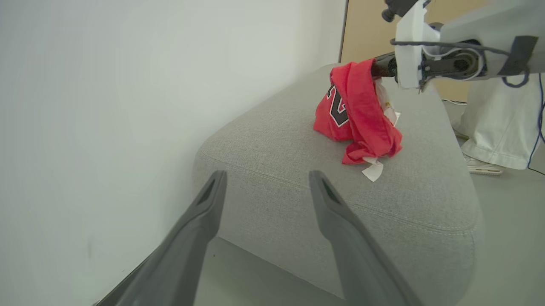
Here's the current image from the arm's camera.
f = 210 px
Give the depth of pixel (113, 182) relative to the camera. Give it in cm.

40.1 centimetres

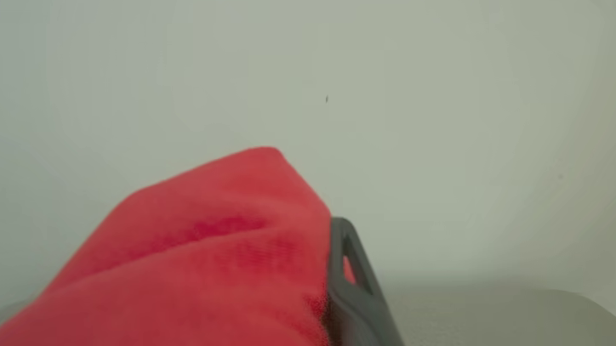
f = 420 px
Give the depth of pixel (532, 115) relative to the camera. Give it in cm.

52.0 centimetres

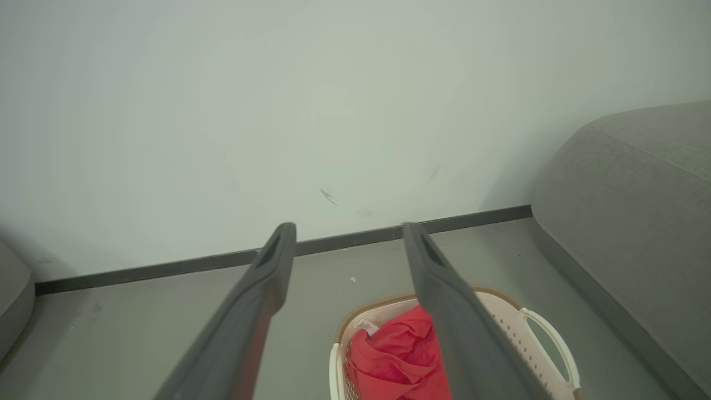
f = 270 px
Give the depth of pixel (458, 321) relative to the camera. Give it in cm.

6.4 centimetres

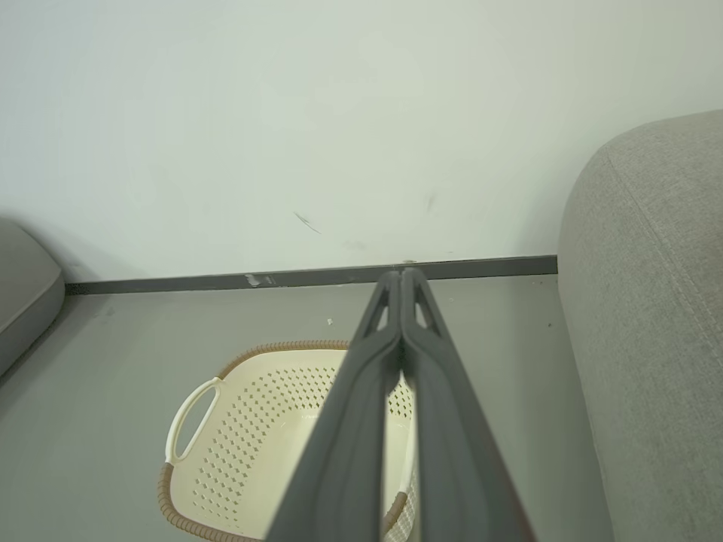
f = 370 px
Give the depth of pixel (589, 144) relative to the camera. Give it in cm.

49.6 centimetres

